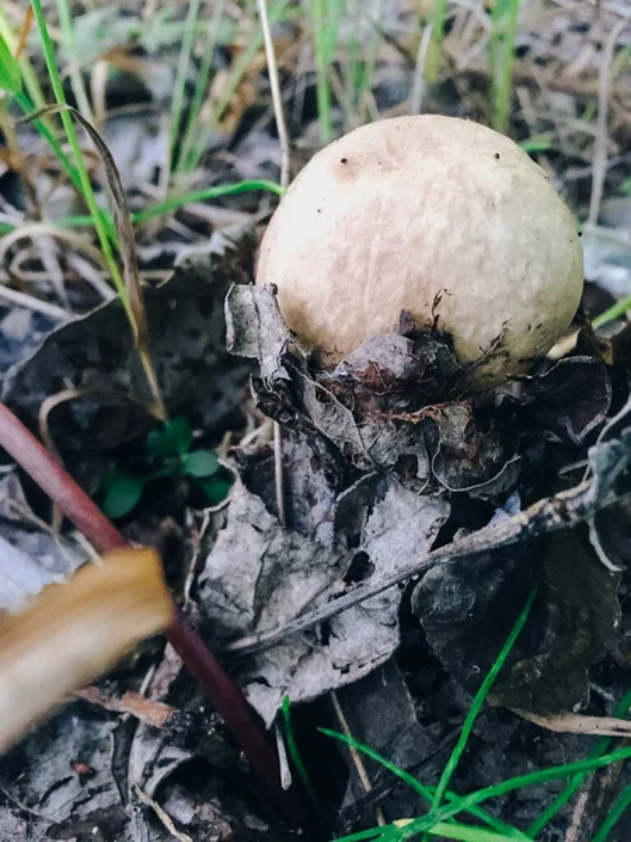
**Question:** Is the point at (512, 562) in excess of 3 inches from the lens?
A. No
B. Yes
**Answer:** B

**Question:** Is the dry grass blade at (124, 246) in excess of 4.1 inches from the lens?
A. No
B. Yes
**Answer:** B

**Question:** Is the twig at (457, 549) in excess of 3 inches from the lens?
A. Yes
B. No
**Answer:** A

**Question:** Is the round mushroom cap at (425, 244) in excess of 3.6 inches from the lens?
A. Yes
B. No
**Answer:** A

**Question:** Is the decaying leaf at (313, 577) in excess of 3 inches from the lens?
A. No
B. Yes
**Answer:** B

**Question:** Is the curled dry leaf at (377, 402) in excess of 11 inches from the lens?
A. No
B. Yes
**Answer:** A

